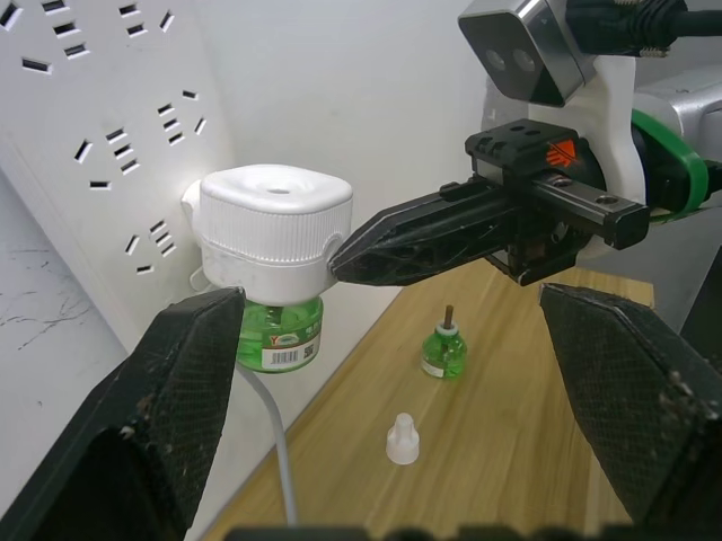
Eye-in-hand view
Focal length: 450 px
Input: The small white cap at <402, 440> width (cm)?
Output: 2.6 cm.
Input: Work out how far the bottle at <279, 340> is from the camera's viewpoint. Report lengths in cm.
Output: 18.0 cm.
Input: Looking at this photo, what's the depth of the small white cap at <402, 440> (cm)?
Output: 35.3 cm.
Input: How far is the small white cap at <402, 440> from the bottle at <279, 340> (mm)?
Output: 213 mm.
